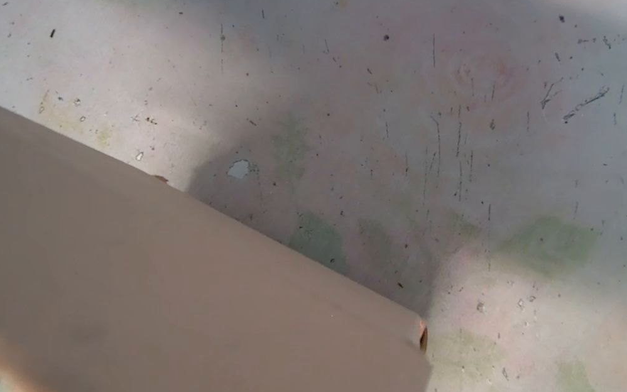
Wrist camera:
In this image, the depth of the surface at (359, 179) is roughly 23 cm.
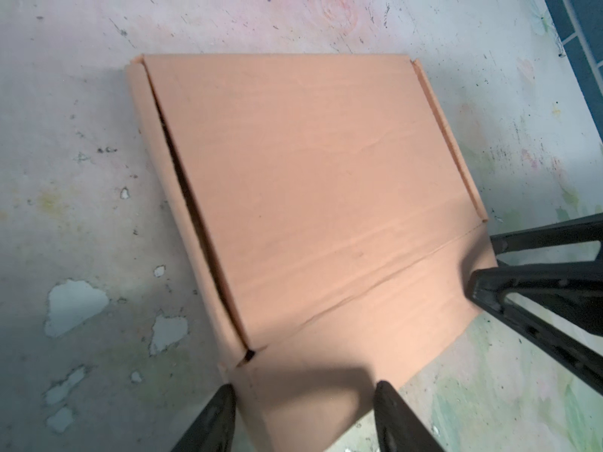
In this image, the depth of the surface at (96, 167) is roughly 12 cm.
